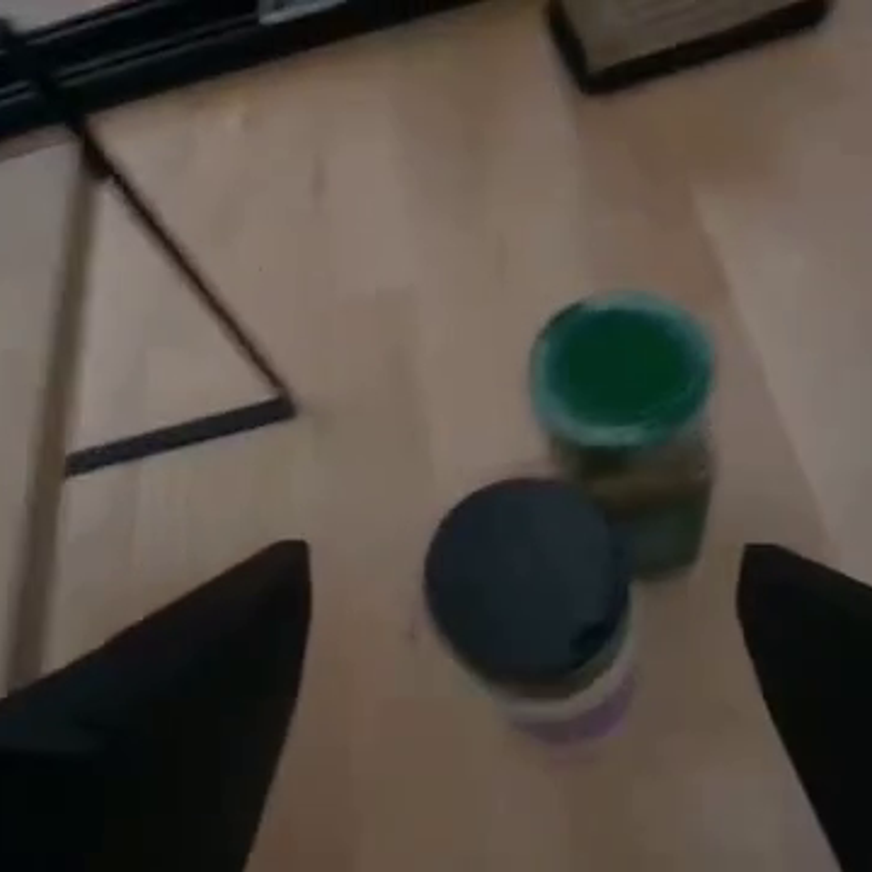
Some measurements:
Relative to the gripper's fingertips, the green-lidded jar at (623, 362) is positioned 3.0 cm to the right, 0.9 cm up and 9.0 cm forward.
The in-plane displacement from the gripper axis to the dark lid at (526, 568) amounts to 0.4 cm to the right and 2.8 cm down.
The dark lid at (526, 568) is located 6.0 cm from the end effector's fingertips.
